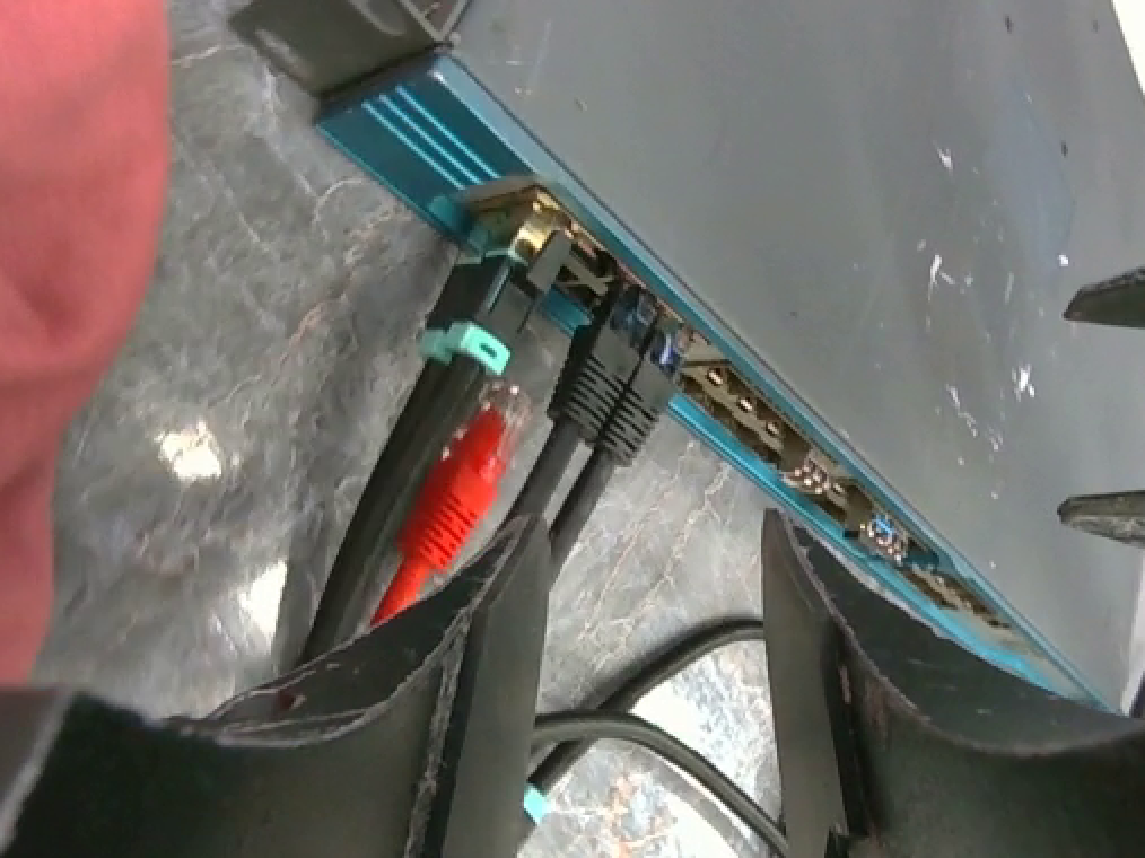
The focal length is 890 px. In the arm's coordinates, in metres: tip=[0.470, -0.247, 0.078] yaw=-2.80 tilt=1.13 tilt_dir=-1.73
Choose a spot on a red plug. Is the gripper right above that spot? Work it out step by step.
Red plug: pixel (452, 506)
Going straight down, the gripper lands at: (466, 518)
Offset right in the image ~ -0.003 m
Offset up in the image ~ 0.003 m
Image right, in the arm's axes = (cos(yaw), sin(yaw)) = (cos(-2.80), sin(-2.80)) = (-0.942, -0.335)
Image up, in the arm's axes = (-sin(yaw), cos(yaw)) = (0.335, -0.942)
Move = offset right * image right + offset up * image up = -0.003 * (-0.942, -0.335) + 0.003 * (0.335, -0.942) = (0.004, -0.002) m
Target = tip + move = (0.470, -0.247) + (0.004, -0.002) = (0.474, -0.249) m
Length of the move = sqrt(0.004**2 + (-0.002)**2) = 0.004 m
Lined up (within 0.02 m)? 0.004 < 0.02, so yes
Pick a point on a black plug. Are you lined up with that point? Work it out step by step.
Black plug: pixel (617, 380)
Going straight down, the gripper lands at: (466, 518)
Offset right in the image ~ 0.024 m
Offset up in the image ~ 0.030 m
Image right, in the arm's axes = (cos(yaw), sin(yaw)) = (cos(-2.80), sin(-2.80)) = (-0.942, -0.335)
Image up, in the arm's axes = (-sin(yaw), cos(yaw)) = (0.335, -0.942)
Move = offset right * image right + offset up * image up = 0.024 * (-0.942, -0.335) + 0.030 * (0.335, -0.942) = (-0.013, -0.036) m
Target = tip + move = (0.470, -0.247) + (-0.013, -0.036) = (0.457, -0.283) m
Length of the move = sqrt((-0.013)**2 + (-0.036)**2) = 0.038 m
Lined up (within 0.02 m)? 0.038 >= 0.02, so no
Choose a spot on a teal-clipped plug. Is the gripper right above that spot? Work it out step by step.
Teal-clipped plug: pixel (470, 346)
Going straight down, the gripper lands at: (466, 518)
Offset right in the image ~ -0.014 m
Offset up in the image ~ 0.033 m
Image right, in the arm's axes = (cos(yaw), sin(yaw)) = (cos(-2.80), sin(-2.80)) = (-0.942, -0.335)
Image up, in the arm's axes = (-sin(yaw), cos(yaw)) = (0.335, -0.942)
Move = offset right * image right + offset up * image up = -0.014 * (-0.942, -0.335) + 0.033 * (0.335, -0.942) = (0.024, -0.026) m
Target = tip + move = (0.470, -0.247) + (0.024, -0.026) = (0.494, -0.273) m
Length of the move = sqrt(0.024**2 + (-0.026)**2) = 0.035 m
Lined up (within 0.02 m)? 0.035 >= 0.02, so no
